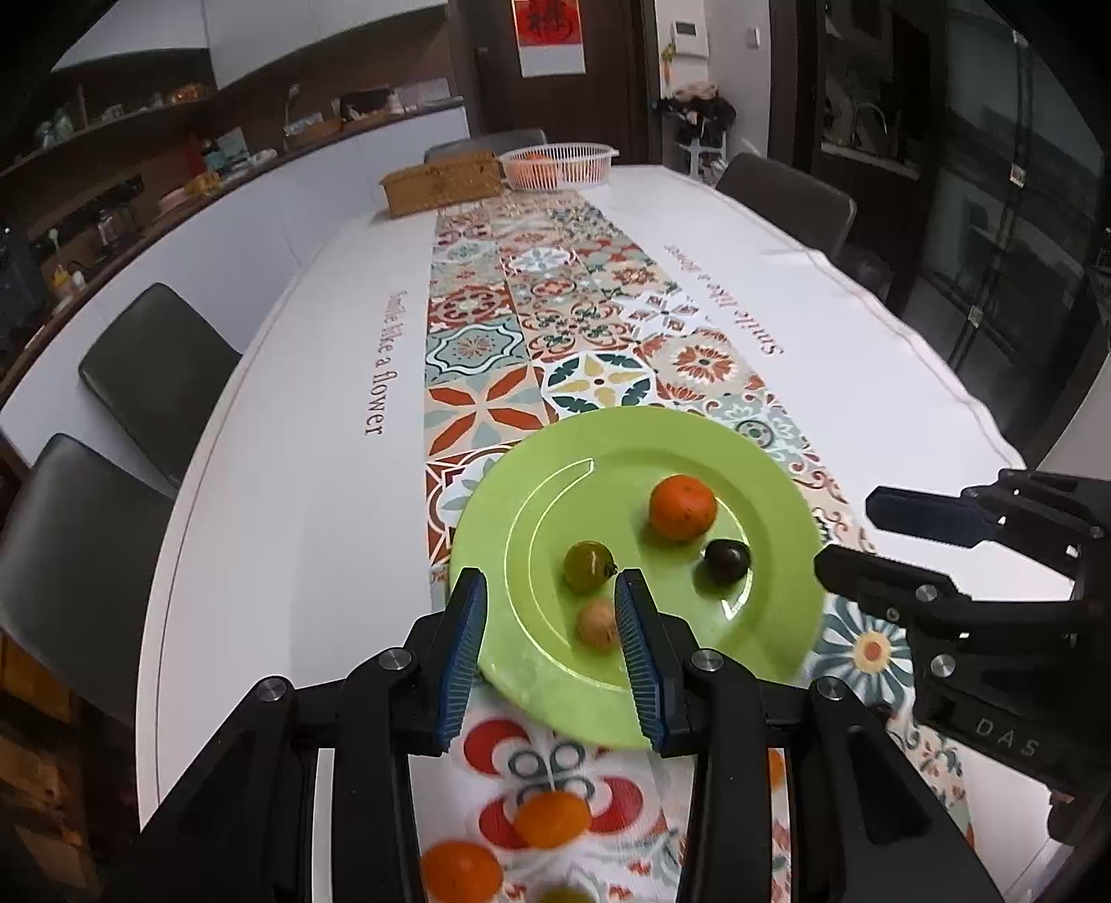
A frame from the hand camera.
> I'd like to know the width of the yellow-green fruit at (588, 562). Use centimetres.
Roughly 2.8 cm.
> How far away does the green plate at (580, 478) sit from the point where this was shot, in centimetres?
Roughly 27.8 cm.
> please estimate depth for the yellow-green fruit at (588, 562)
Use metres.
Roughly 0.220 m.
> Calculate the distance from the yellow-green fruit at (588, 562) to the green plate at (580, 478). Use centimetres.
Roughly 7.2 cm.
